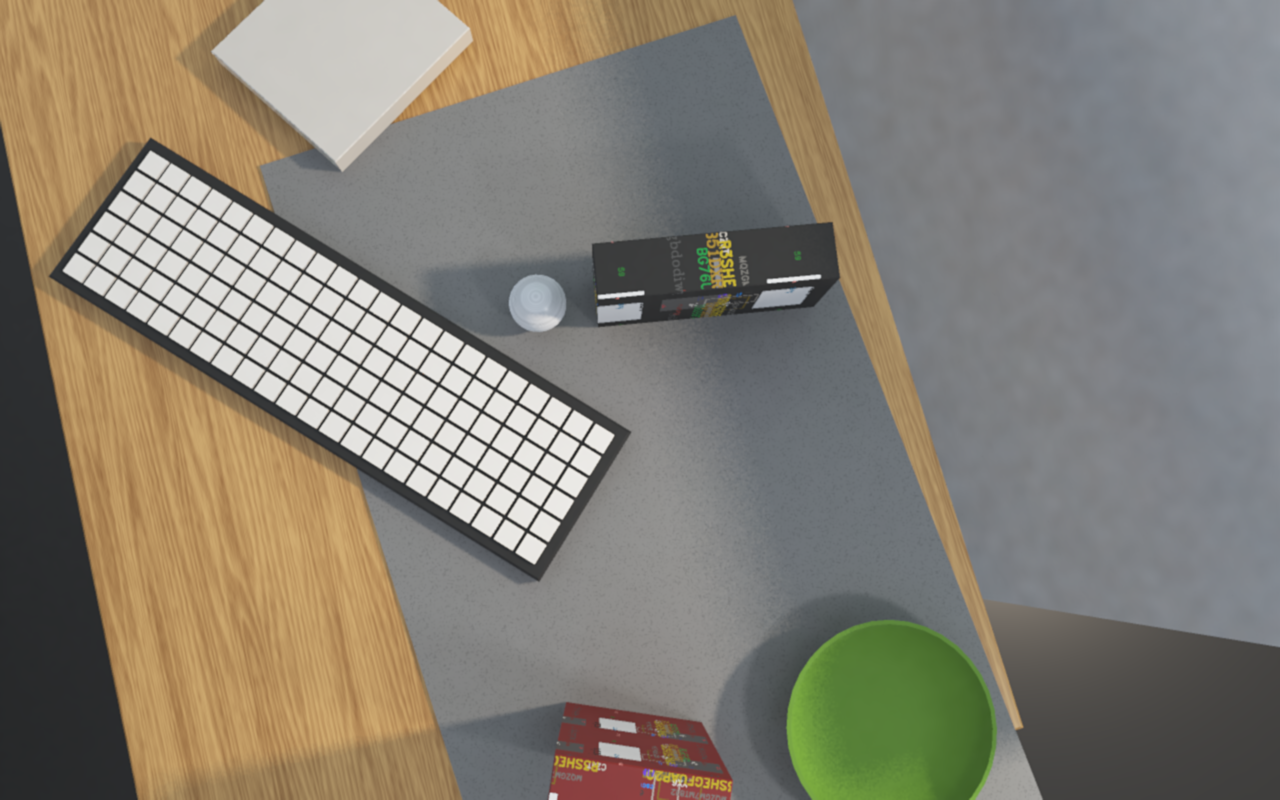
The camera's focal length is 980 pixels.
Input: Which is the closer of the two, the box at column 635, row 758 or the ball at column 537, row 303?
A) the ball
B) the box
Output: B
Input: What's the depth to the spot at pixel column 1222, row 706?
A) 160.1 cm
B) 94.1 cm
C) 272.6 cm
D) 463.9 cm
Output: A
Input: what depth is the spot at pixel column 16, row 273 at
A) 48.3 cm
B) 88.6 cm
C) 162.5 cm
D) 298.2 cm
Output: C
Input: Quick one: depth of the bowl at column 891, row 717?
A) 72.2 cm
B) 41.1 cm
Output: A
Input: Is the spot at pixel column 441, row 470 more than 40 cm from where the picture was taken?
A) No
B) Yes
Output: B
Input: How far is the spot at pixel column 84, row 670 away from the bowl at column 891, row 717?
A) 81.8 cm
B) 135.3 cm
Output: B
